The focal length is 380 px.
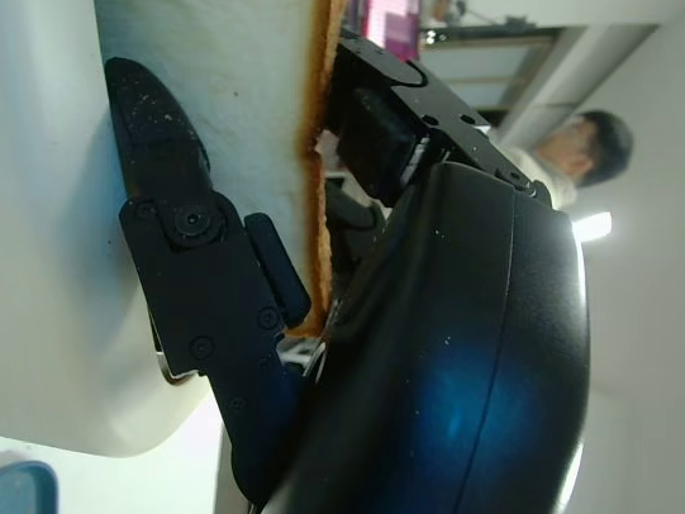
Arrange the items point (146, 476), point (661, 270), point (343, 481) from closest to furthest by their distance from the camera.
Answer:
point (343, 481), point (146, 476), point (661, 270)

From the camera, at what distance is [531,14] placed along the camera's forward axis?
2.447 meters

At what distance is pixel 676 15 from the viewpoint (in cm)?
238.8

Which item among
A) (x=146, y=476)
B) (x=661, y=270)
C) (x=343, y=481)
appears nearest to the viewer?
(x=343, y=481)

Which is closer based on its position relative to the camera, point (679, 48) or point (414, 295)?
point (414, 295)

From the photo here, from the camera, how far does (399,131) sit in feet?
0.315

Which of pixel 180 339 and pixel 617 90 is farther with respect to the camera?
pixel 617 90

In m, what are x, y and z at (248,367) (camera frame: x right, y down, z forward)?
(-0.017, 0.020, 0.069)

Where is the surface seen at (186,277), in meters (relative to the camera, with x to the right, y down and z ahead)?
(-0.030, 0.004, 0.071)

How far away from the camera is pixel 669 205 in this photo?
94.48 inches

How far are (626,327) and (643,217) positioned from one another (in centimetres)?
71.8

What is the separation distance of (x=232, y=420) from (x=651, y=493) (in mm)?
3137

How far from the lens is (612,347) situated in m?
2.660

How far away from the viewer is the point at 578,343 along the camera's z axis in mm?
65

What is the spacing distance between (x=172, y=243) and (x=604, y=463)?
3332mm

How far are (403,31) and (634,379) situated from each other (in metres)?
2.483

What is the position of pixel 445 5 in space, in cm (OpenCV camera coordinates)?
(63.2, -155.4, 236.0)

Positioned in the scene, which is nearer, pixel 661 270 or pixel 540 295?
pixel 540 295

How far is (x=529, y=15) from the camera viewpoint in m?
2.457

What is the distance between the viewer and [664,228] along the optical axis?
95.26 inches

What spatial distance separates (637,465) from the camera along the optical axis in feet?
7.817

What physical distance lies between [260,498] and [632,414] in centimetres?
313.7

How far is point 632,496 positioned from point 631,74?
9.125 ft
